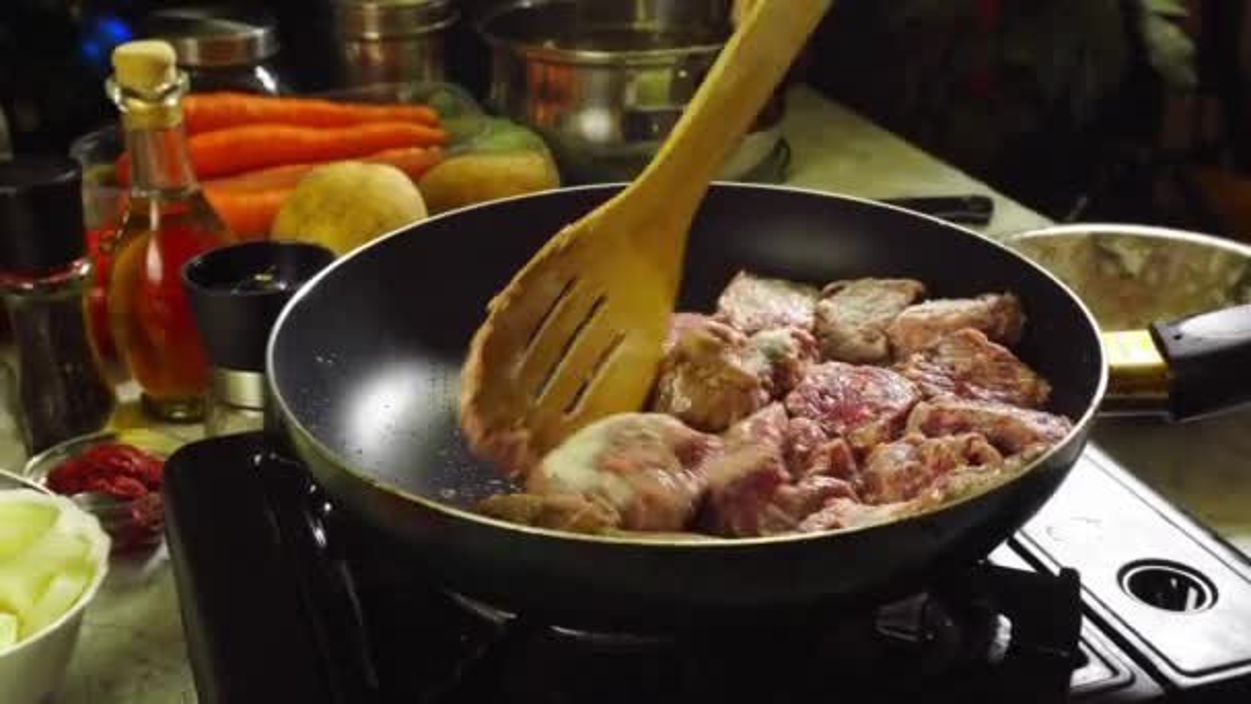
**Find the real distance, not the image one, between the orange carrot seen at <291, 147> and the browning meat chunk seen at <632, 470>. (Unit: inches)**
~17.0 in

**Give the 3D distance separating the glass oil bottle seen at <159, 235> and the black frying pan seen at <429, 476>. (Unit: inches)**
~7.0 in

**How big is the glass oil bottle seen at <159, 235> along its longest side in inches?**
~6.2 in

